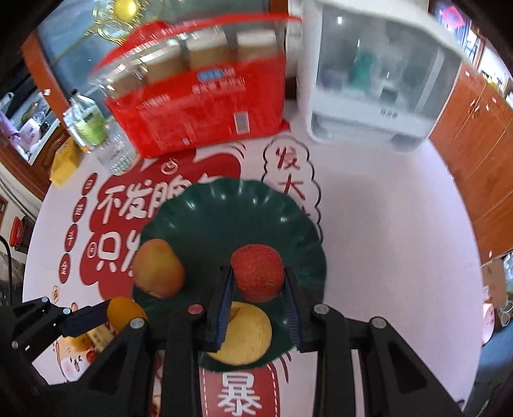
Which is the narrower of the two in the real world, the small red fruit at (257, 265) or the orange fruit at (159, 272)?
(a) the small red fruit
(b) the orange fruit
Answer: (a) the small red fruit
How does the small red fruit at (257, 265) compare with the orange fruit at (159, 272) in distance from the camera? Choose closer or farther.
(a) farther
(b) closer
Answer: (b) closer
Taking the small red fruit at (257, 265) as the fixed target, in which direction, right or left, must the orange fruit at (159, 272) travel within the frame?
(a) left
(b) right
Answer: (b) right
